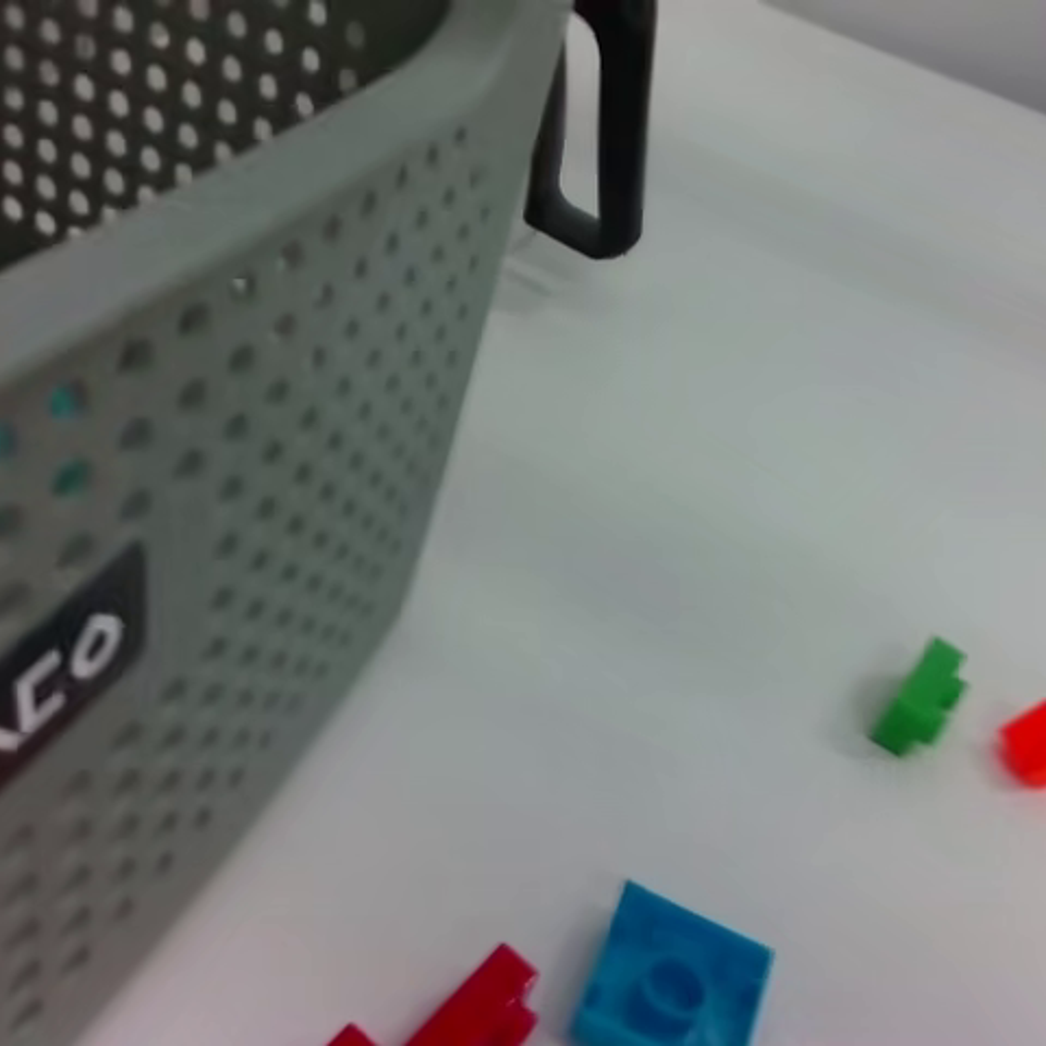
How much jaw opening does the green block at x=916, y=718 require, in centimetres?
1.3 cm.

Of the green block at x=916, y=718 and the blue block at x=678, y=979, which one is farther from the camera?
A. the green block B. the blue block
A.

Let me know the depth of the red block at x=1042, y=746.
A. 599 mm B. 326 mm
B.

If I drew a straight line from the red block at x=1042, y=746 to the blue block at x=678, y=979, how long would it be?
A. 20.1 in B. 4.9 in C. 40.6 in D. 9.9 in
B.

